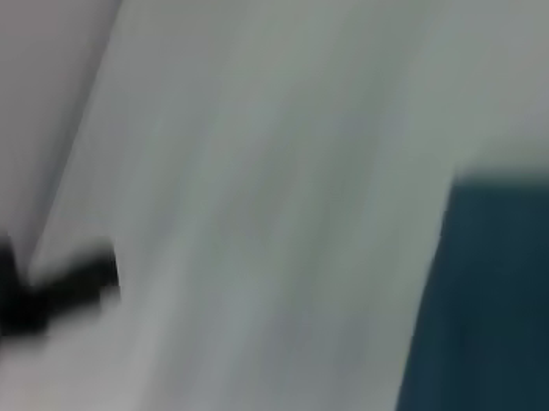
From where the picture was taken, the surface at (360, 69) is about 49.7 centimeters away.
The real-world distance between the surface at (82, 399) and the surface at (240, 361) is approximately 18.8 centimeters.
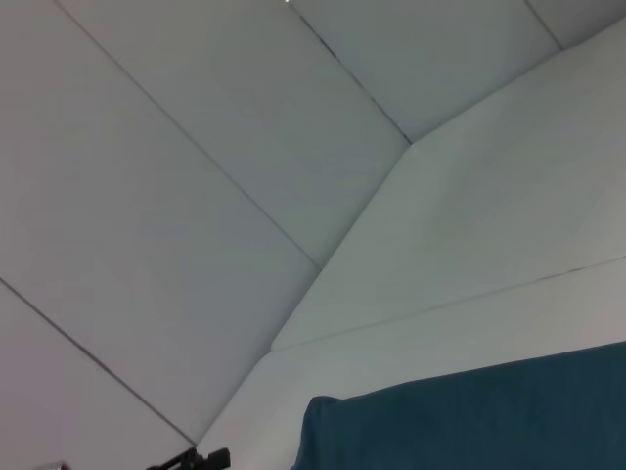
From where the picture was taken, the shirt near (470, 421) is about 47.1 centimeters away.
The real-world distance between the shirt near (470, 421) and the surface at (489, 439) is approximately 3.2 centimeters.
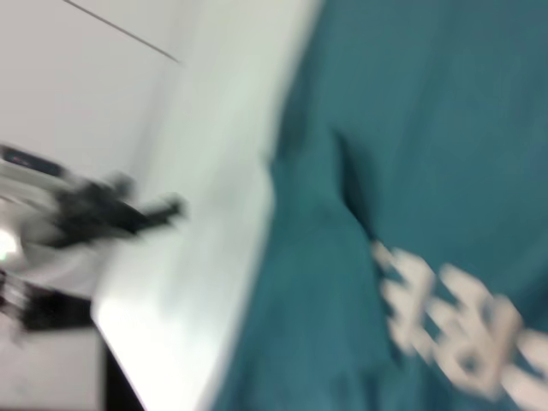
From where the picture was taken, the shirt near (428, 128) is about 36.7 centimeters away.
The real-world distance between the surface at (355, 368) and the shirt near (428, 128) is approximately 17.4 centimeters.
